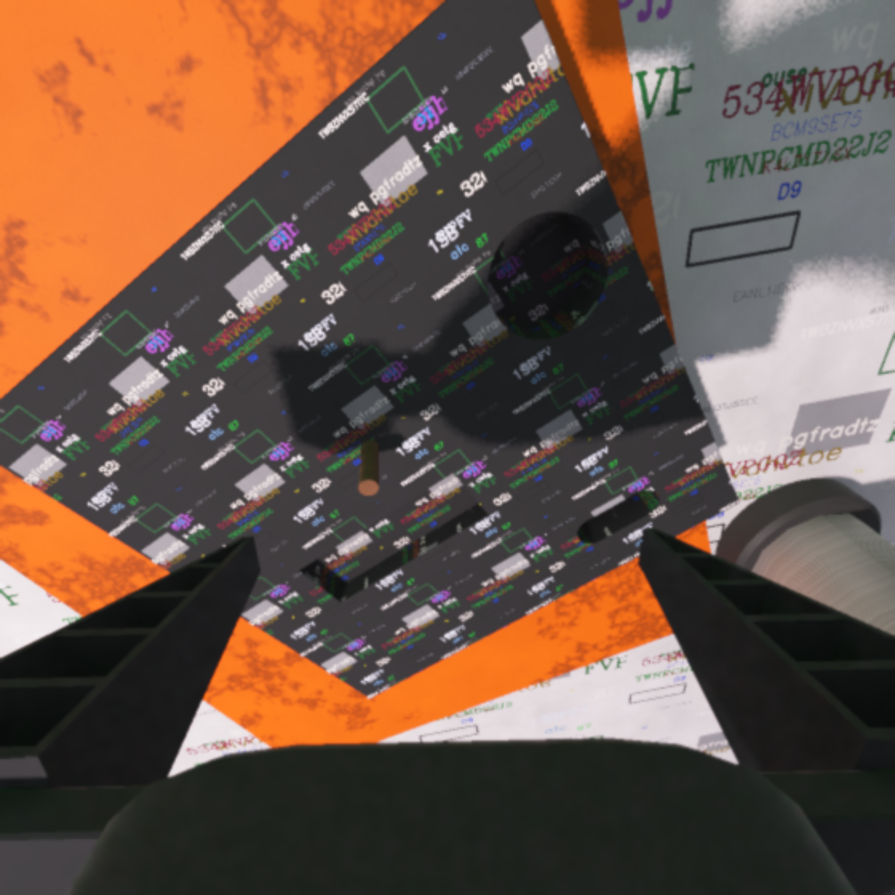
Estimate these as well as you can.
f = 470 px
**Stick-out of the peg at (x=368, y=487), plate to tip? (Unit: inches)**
approximately 1.0 inches

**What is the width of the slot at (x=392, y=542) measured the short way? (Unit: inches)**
approximately 1.1 inches

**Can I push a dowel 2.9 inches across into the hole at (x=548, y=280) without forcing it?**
no

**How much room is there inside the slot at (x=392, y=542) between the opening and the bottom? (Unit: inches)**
approximately 0.4 inches

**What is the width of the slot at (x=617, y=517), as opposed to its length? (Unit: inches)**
approximately 0.6 inches

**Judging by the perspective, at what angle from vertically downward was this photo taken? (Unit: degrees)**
approximately 32 degrees

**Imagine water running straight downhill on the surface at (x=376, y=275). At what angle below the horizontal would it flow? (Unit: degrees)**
approximately 0 degrees

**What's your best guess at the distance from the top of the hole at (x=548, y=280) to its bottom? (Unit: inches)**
approximately 0.8 inches

